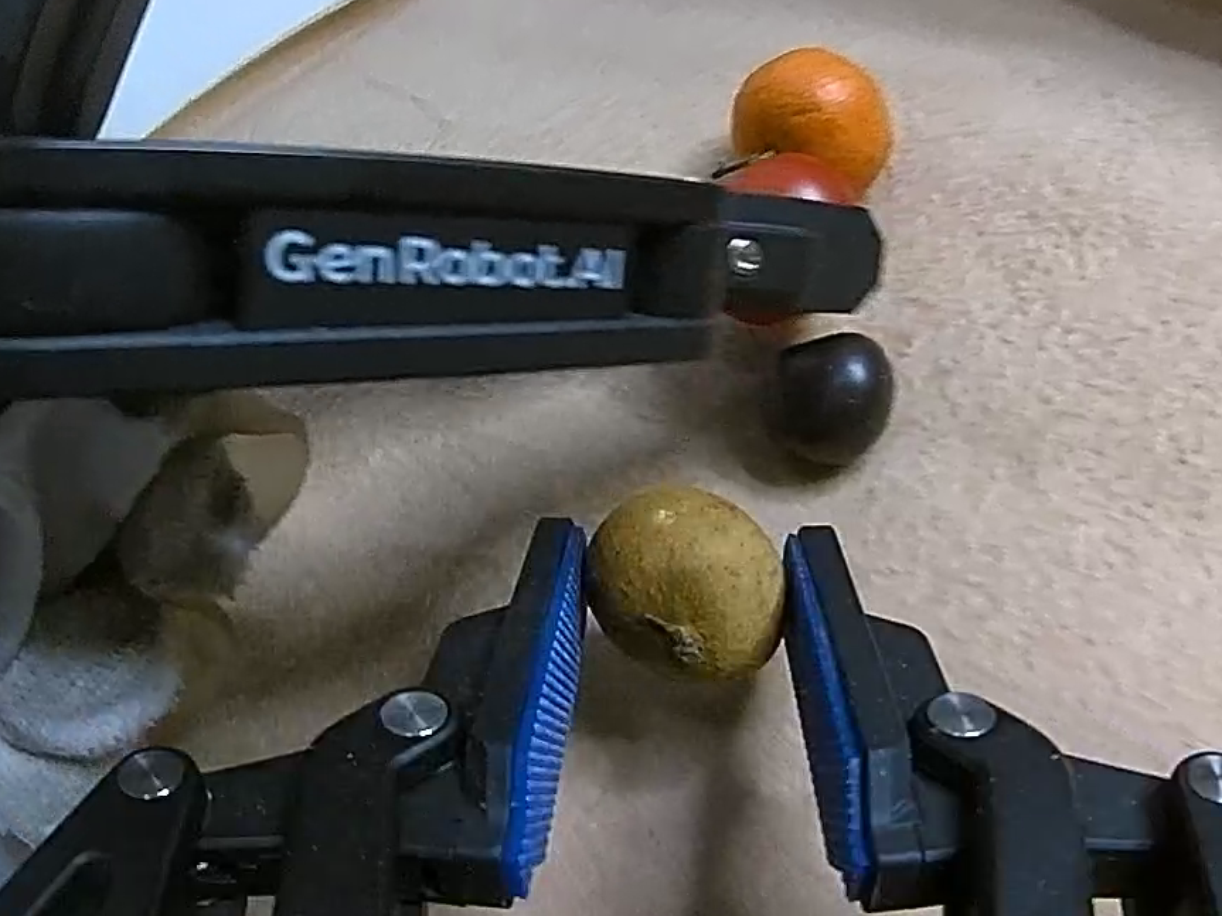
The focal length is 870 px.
Operator: After mirroring the image left-to-right, which would appear higher, the dark round fruit at pixel (836, 384) or the small orange fruit at pixel (812, 102)?
Robot: the small orange fruit
Operator: If the dark round fruit at pixel (836, 384) must end up exactly halfway across the photo, which way does it travel, right or left?
Robot: left
Operator: Would taping a card over the left half of the image leave the small orange fruit at pixel (812, 102) mostly uncovered?
Robot: yes
Operator: Suppose a laser rangefinder on the camera measures both. Which reflection returns later, the small orange fruit at pixel (812, 102) or the small brown-green round fruit at pixel (686, 582)?
Robot: the small orange fruit
Operator: Would `dist(the small brown-green round fruit at pixel (686, 582)) < dist(the small orange fruit at pixel (812, 102))` evaluate to true, with dist measured from the camera?
Robot: yes
